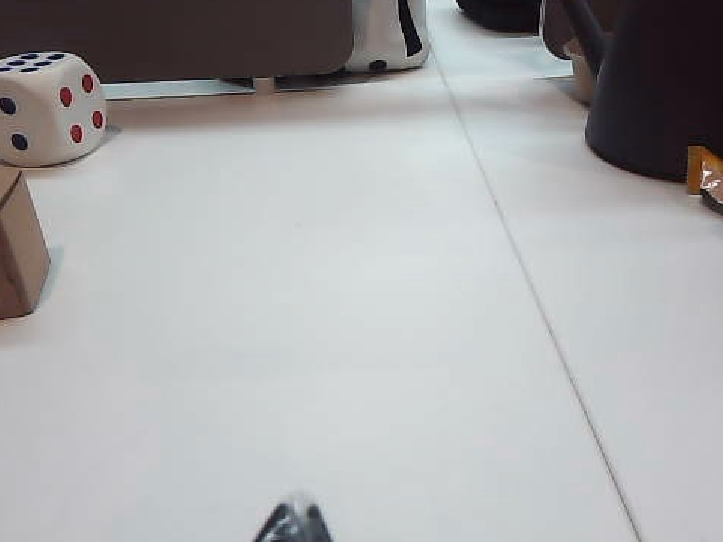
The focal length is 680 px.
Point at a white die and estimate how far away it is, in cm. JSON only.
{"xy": [38, 101], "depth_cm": 56.5}
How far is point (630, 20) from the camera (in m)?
0.515
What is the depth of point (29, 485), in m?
0.289
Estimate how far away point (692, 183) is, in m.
0.495
